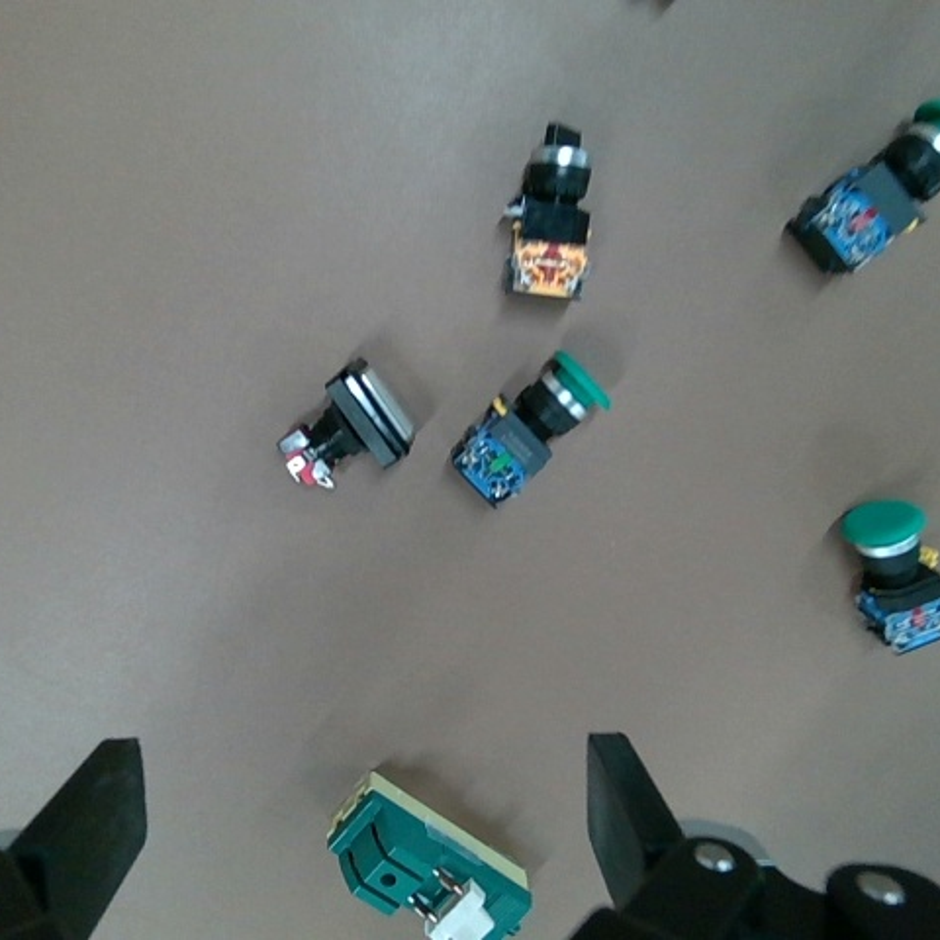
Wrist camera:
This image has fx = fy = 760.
### How much reach is still needed along the approach axis to get level with the green button at (878, 523)?
22.4cm.

### What horizontal-and-vertical displacement aligns the gripper with the green button at (878, 523)?
Right 25.1cm, then up 0.8cm.

